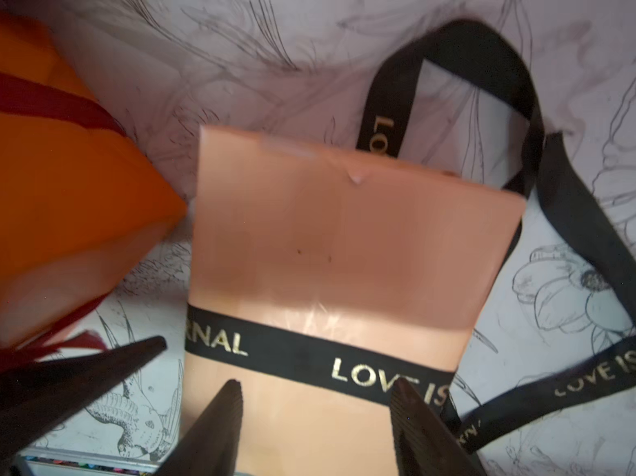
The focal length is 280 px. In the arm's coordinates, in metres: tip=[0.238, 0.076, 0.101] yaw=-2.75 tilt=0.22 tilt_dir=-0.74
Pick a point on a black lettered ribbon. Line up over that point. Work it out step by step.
Black lettered ribbon: at (465, 48)
Spot straight below the gripper: (323, 338)
Offset right in the picture ≈ 0.068 m
Offset up in the picture ≈ 0.127 m
Picture right, in the arm's axes = (cos(yaw), sin(yaw)) = (cos(-2.75), sin(-2.75)) = (-0.924, -0.382)
Picture up, in the arm's axes = (-sin(yaw), cos(yaw)) = (0.382, -0.924)
Move = offset right * picture right + offset up * picture up = 0.068 * (-0.924, -0.382) + 0.127 * (0.382, -0.924) = (-0.014, -0.143) m
Goal = tip + move = (0.238, 0.076) + (-0.014, -0.143) = (0.224, -0.067) m
Length of the move = sqrt((-0.014)^2 + (-0.143)^2) = 0.144 m
Lined up before moving (within 0.02 m)? 0.144 >= 0.02, so no
